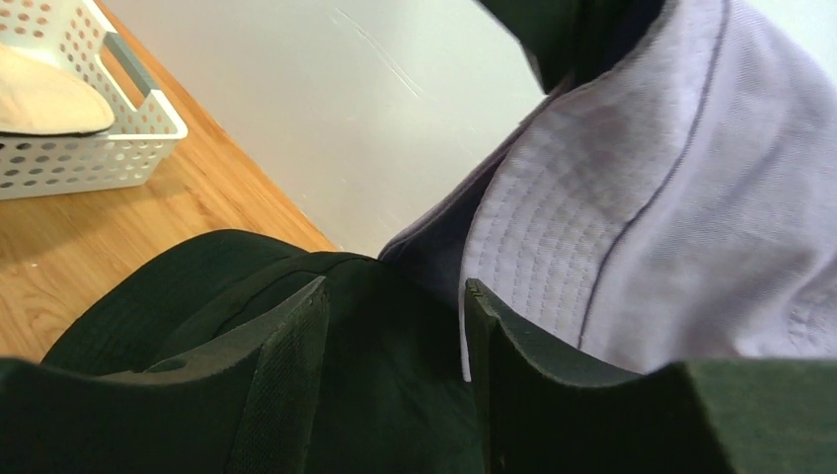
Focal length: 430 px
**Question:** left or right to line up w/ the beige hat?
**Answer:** left

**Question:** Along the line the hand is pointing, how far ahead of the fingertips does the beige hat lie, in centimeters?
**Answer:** 23.9

